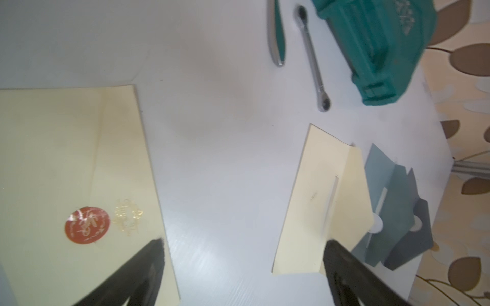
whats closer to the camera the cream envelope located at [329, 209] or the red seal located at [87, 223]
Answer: That's the red seal.
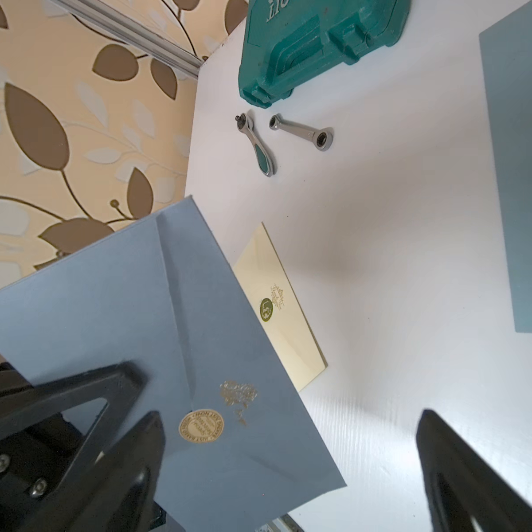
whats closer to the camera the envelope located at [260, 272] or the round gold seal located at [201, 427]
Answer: That's the round gold seal.
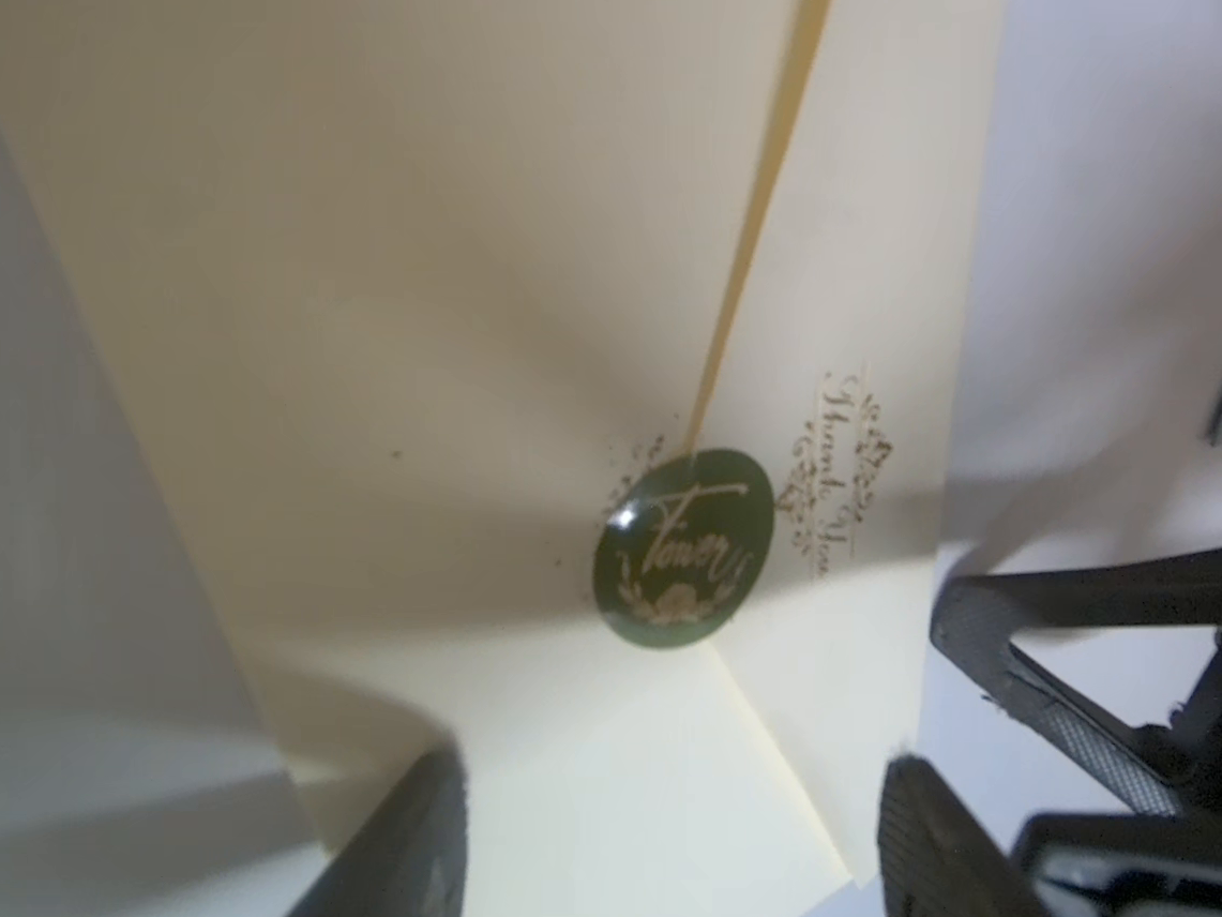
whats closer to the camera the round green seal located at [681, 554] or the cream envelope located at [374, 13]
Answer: That's the cream envelope.
